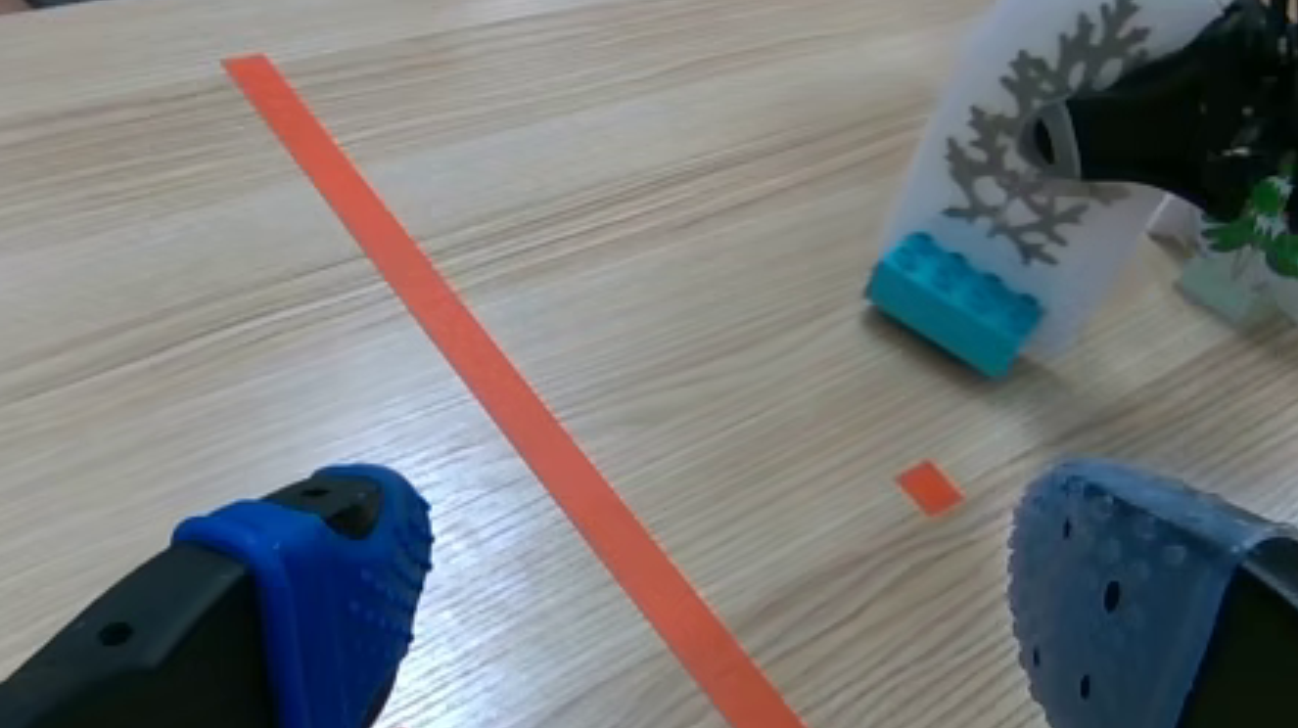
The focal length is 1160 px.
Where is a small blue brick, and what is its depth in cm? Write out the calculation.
Location: (923, 286)
Endpoints: (882, 260), (1023, 345)
Apparent size = sqrt((1023 - 882)^2 + (345 - 260)^2) = 165 px
Physical size ≈ 6.3 cm
Distance from the camera = focal length * physical size / apparent size = 1160 * 6.3 / 165 = 44.3 cm
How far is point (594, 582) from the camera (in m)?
0.370
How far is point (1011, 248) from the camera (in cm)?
44.3
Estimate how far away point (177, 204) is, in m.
0.443
